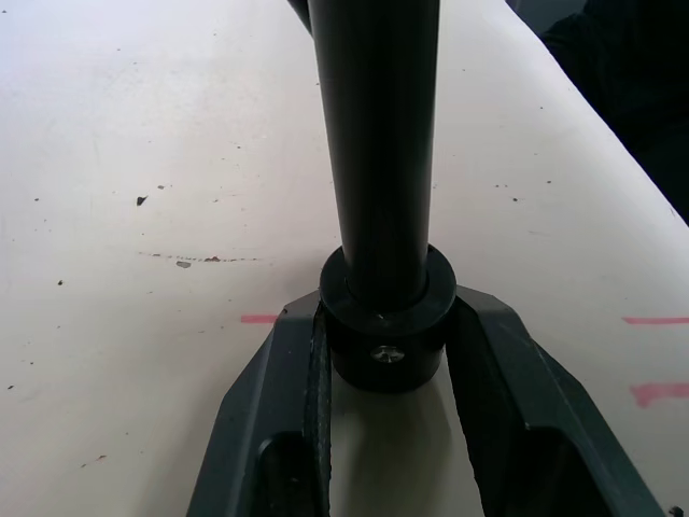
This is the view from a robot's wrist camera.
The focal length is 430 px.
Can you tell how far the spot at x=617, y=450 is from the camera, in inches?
2.2 inches.
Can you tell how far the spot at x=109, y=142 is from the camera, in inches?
5.8 inches.
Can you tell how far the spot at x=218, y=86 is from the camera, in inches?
6.9 inches.
